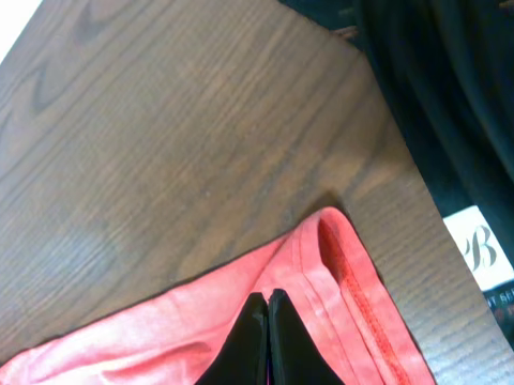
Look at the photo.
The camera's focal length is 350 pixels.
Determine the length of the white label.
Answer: 3.8 cm
